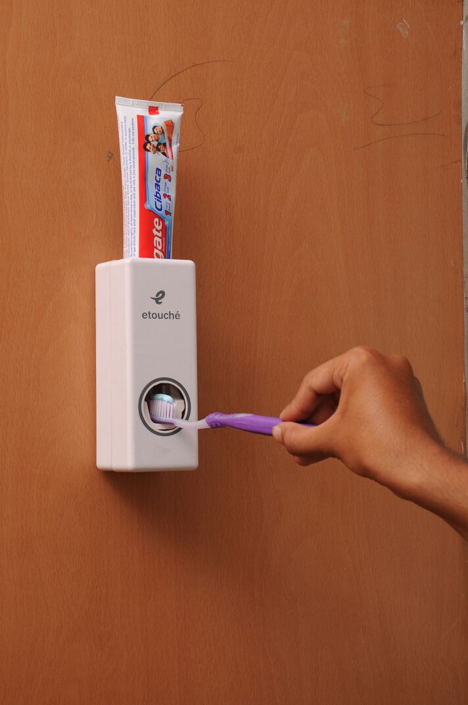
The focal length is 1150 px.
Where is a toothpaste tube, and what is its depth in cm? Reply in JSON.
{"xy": [148, 174], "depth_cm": 85.1}
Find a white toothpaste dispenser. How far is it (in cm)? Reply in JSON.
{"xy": [144, 364], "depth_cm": 83.5}
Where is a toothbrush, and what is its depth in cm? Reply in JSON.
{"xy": [211, 419], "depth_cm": 81.6}
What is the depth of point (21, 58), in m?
0.867
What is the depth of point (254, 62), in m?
0.967
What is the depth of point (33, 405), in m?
0.863
